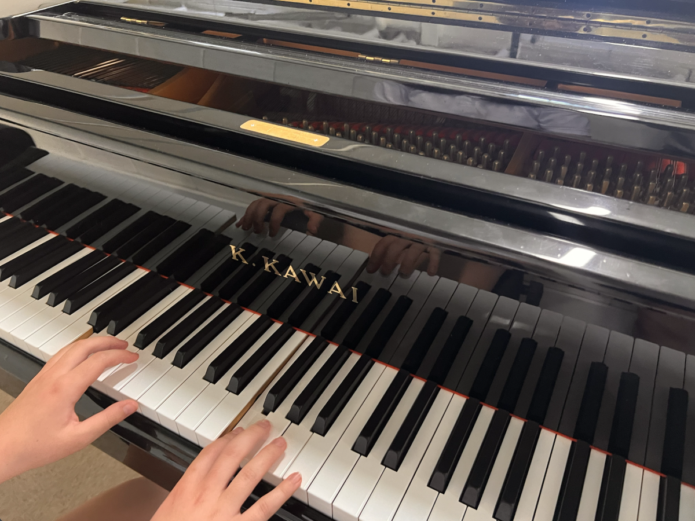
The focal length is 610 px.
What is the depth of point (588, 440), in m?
0.486
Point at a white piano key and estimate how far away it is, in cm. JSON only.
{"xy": [331, 437], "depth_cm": 51.8}
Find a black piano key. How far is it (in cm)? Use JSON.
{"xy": [485, 459], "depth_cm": 48.5}
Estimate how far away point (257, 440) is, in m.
0.512
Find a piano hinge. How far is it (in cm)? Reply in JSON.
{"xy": [142, 21], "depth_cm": 78.9}
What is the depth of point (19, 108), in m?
0.640
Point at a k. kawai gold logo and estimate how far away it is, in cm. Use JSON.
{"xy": [293, 274], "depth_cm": 55.0}
